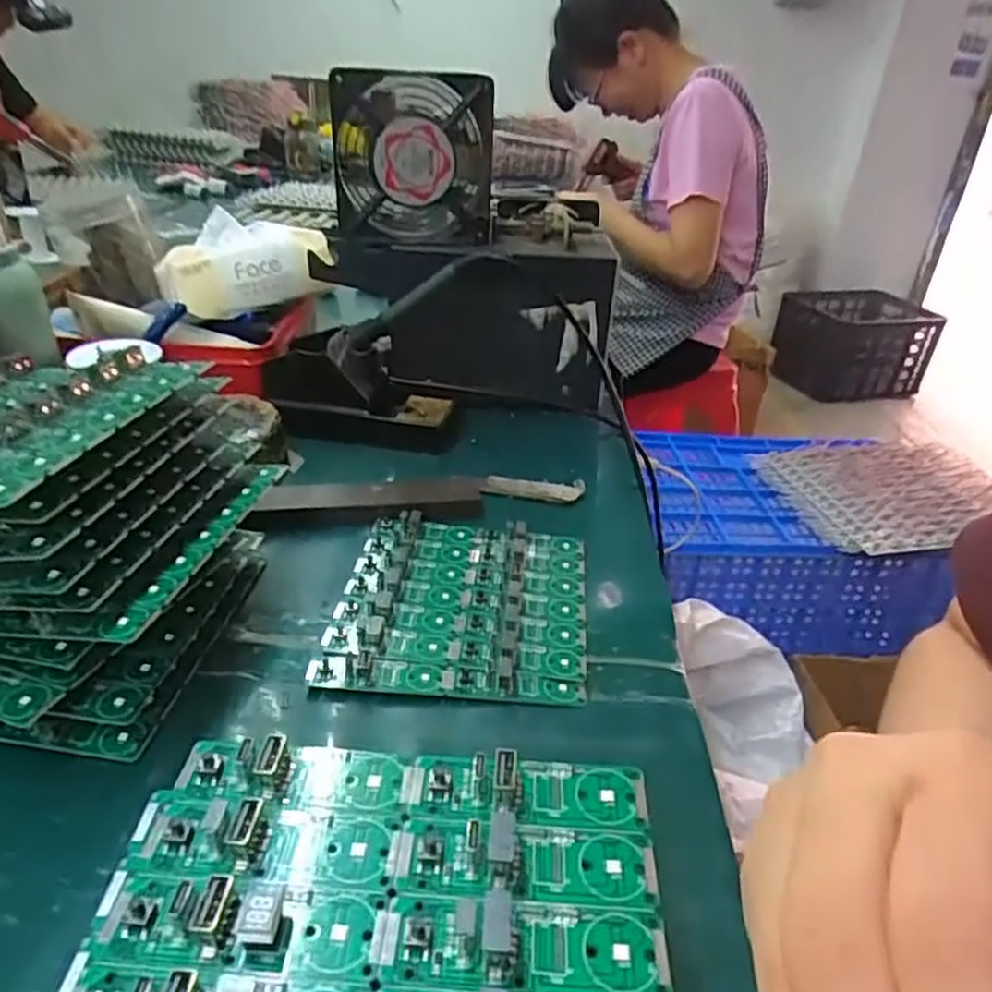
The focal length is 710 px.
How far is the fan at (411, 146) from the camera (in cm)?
53.6
